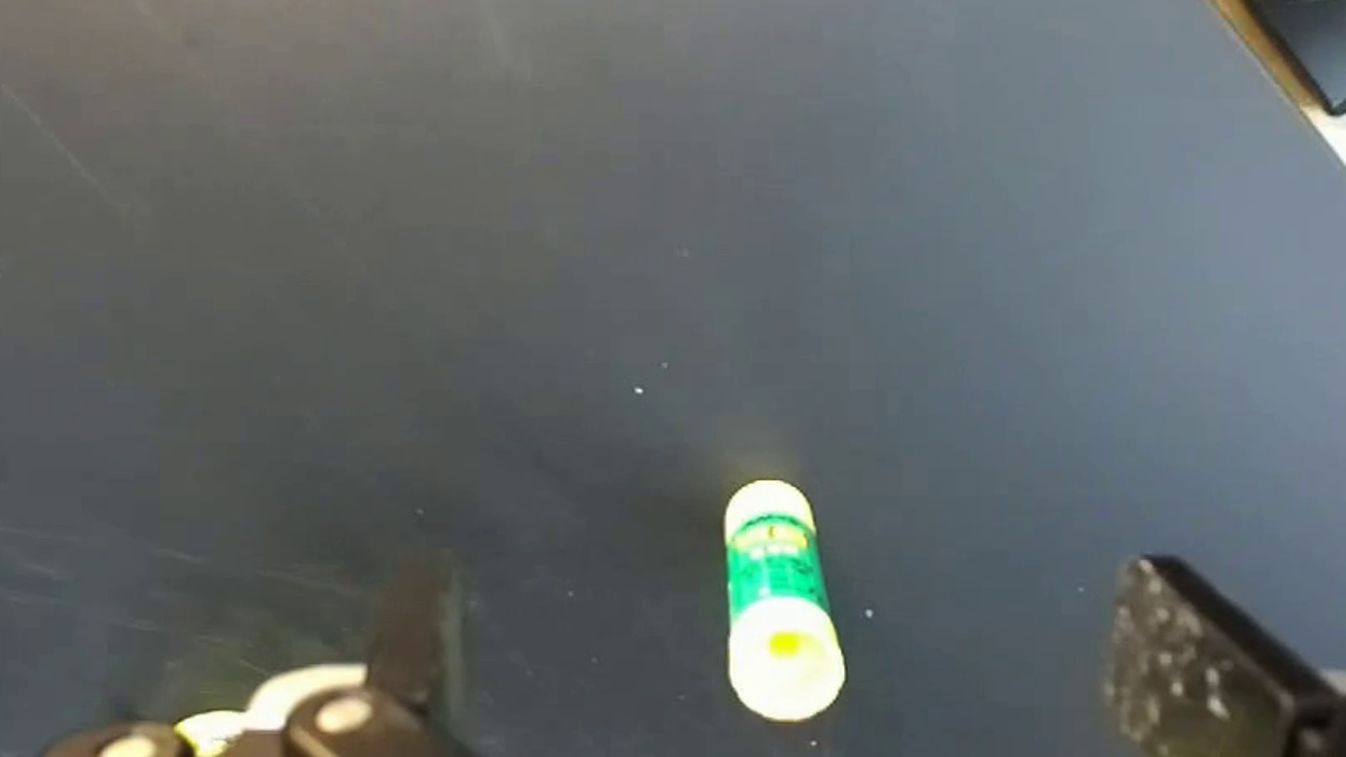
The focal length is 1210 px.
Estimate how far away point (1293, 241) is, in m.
0.389
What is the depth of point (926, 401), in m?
0.421
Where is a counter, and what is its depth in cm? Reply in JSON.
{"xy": [427, 191], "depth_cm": 41.7}
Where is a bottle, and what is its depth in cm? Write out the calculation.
Pixel: (777, 587)
Opposite edges: (729, 602), (826, 600)
Apparent span = sqrt((826 - 729)^2 + (602 - 600)^2) = 97 px
True span: about 2.8 cm
Depth = focal length * true span / apparent span = 1210 * 2.8 / 97 = 34.9 cm
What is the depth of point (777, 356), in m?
0.422
